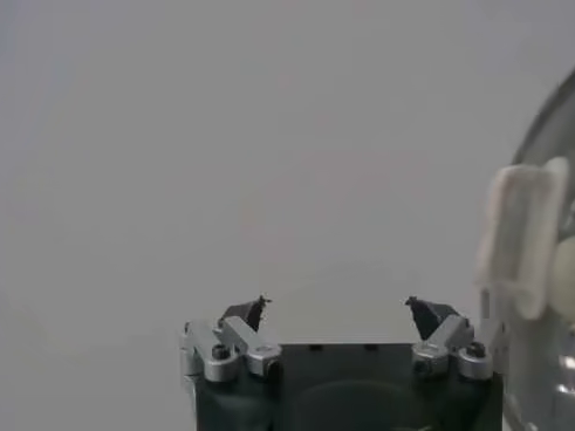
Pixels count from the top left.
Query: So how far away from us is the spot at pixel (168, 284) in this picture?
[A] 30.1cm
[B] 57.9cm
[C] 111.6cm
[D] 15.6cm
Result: B
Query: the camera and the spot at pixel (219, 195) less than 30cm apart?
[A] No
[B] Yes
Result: A
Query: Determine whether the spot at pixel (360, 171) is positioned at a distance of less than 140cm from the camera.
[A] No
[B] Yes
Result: B
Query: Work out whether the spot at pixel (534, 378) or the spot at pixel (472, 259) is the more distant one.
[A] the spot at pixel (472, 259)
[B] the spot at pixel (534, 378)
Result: A
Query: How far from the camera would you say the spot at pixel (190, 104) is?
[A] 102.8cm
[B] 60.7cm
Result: B
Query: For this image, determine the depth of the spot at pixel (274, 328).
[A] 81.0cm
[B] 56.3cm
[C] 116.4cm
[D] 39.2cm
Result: B
